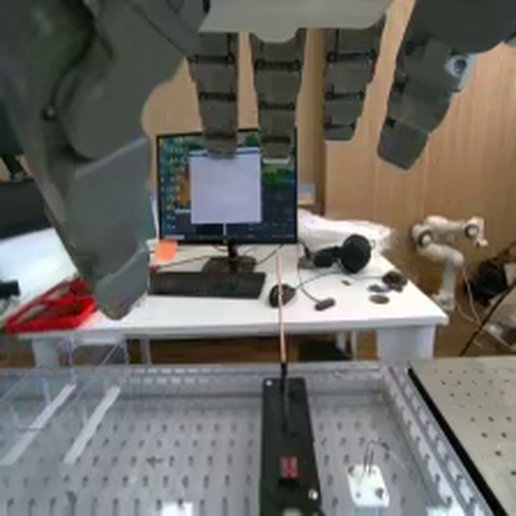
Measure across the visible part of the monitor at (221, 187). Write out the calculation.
True span ≈ 52.7 cm
Edge pixels: (160, 187), (296, 187)
Span in the image = 296 − 160 = 136 px
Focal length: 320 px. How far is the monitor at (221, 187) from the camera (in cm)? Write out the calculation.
Distance = focal length × true span / span in the image = 320 × 52.7 / 136 = 124.0 cm
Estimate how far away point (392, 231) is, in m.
1.30
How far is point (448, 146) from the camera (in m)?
2.70
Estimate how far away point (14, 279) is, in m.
1.12
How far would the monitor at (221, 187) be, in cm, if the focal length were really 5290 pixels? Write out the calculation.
Distance = focal length × true span / span in the image = 5290 × 52.7 / 136 = 2049.9 cm
